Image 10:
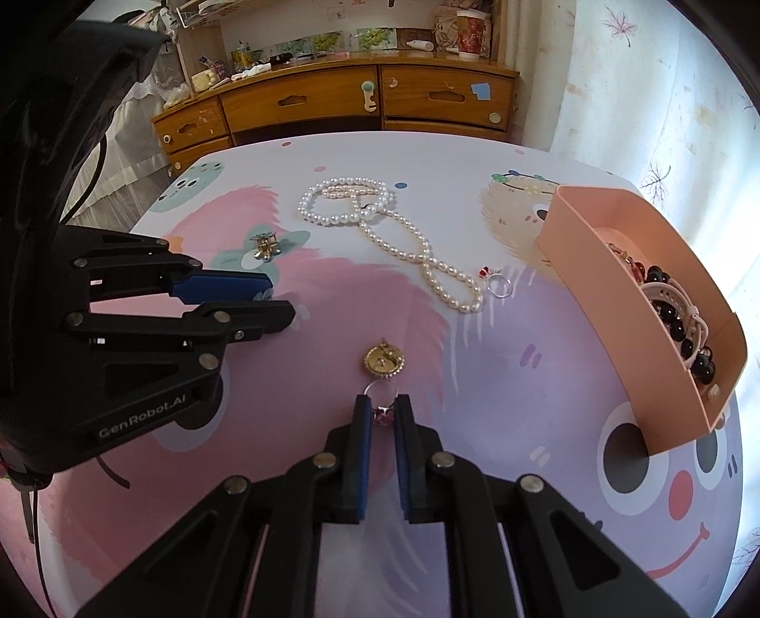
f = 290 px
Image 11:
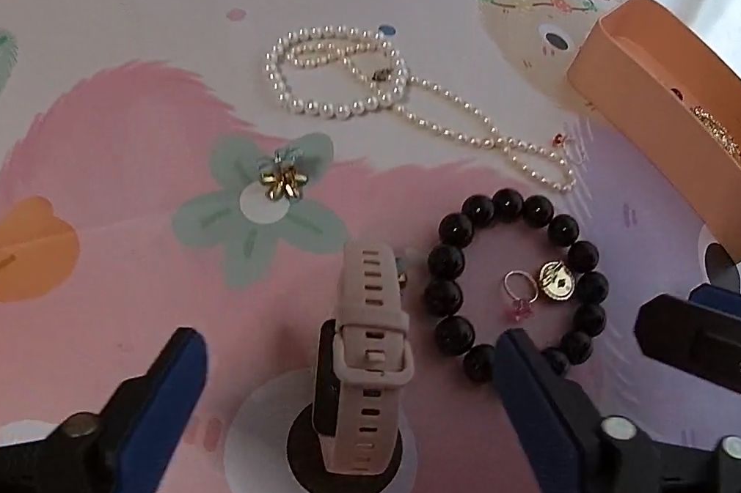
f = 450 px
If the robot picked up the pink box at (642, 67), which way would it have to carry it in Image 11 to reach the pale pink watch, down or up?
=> down
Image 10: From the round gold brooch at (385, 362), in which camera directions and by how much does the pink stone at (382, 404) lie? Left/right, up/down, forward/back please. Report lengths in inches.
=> left: 0.0 in, down: 0.7 in, back: 0.4 in
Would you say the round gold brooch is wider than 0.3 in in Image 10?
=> yes
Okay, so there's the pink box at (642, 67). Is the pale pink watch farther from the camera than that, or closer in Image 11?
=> closer
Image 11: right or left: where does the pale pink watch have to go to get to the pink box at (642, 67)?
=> right
